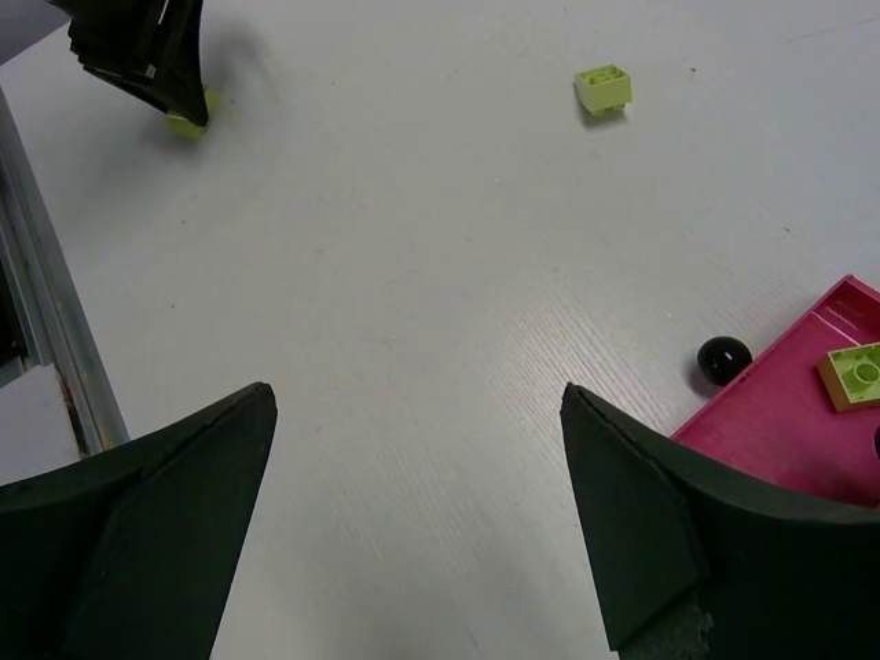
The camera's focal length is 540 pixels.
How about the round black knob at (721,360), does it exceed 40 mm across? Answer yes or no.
no
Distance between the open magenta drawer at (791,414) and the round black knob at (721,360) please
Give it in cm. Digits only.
5.6
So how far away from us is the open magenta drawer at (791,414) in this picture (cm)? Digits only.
32.3
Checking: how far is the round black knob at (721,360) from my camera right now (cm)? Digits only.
31.9
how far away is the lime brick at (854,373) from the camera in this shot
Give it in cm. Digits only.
30.0
